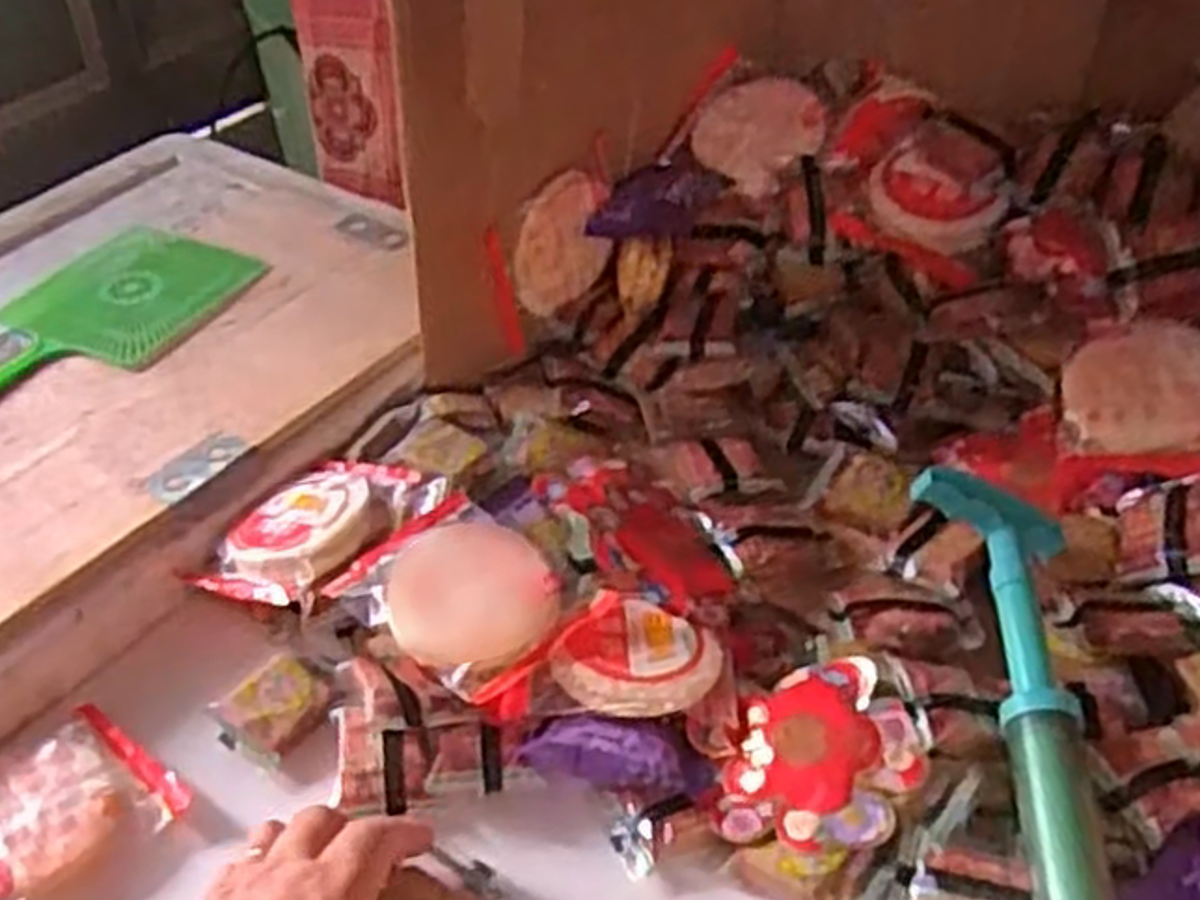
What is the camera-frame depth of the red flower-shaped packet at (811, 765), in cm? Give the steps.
Opposite edges: (722, 766), (931, 766)
True size parallel to the image plane ≈ 8.8 cm
Size in pixels = 931 - 722 = 209 px
Focal length ≈ 1280 px
Distance = focal length × true size / size in pixels = 1280 × 8.8 / 209 = 53.9 cm
